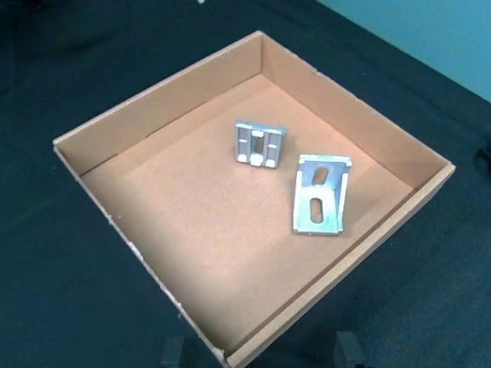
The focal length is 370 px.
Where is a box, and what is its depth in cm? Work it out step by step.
Position in the image: (205, 218)
Endpoints: (141, 260), (351, 93)
Apparent size = sqrt((351 - 141)^2 + (260 - 93)^2) = 268 px
True size: about 20.5 cm
Depth = focal length * true size / apparent size = 370 * 20.5 / 268 = 28.3 cm
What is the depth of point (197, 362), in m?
0.228
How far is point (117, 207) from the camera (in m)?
0.282
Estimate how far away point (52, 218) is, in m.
0.280
